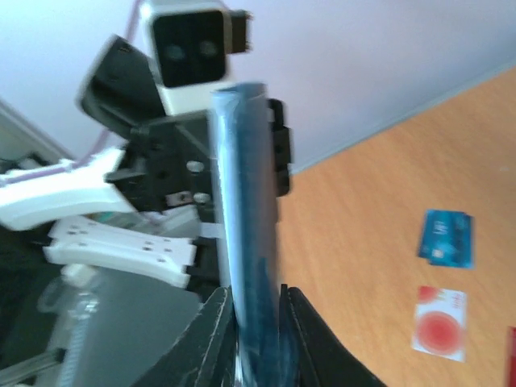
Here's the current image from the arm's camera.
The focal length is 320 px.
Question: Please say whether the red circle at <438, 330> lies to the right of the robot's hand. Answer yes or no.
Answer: yes

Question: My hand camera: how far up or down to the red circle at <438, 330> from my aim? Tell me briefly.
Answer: The red circle at <438, 330> is 10.2 in down.

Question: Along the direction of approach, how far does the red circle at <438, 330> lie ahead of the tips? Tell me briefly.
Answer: That'd be 8.3 in.

